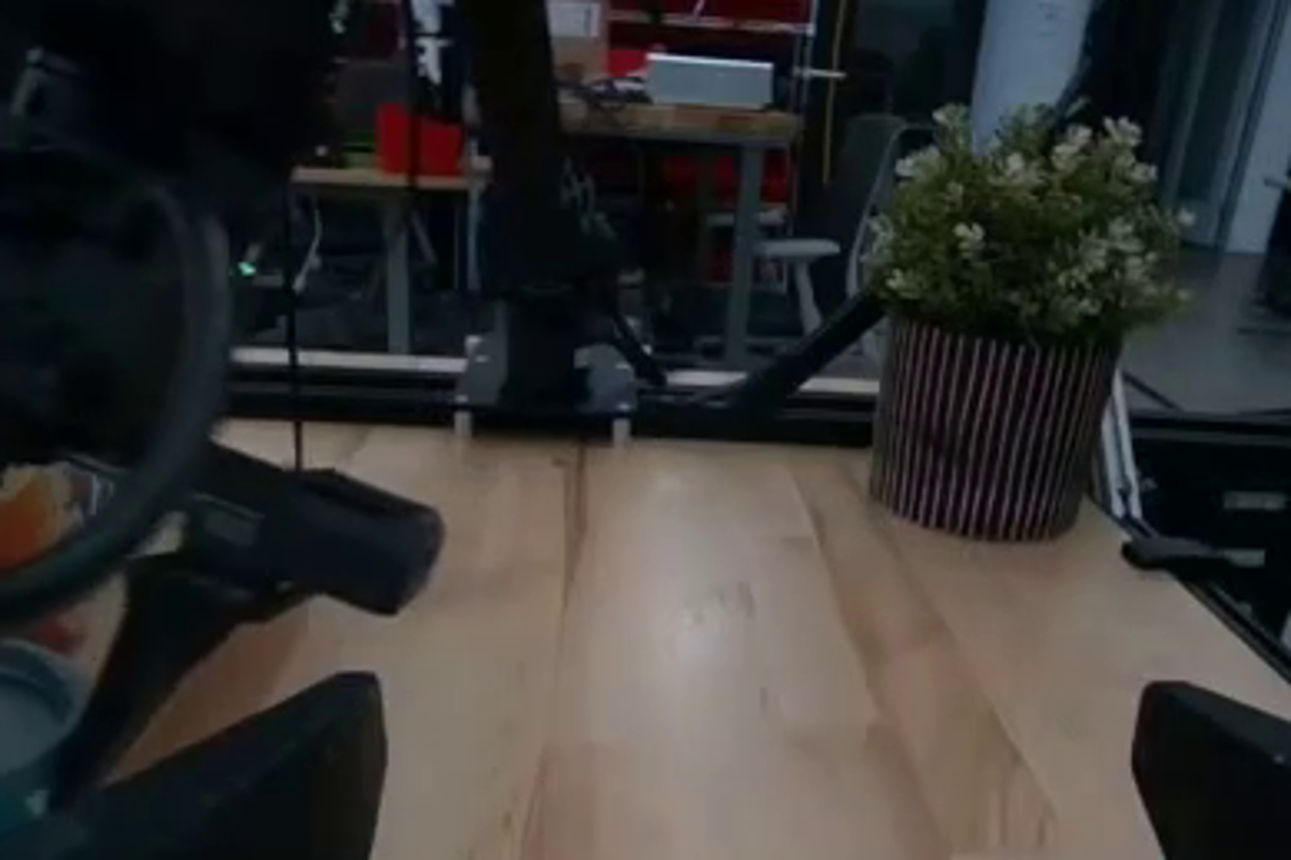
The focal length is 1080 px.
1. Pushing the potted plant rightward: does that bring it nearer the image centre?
no
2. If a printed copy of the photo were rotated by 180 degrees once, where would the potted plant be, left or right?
left
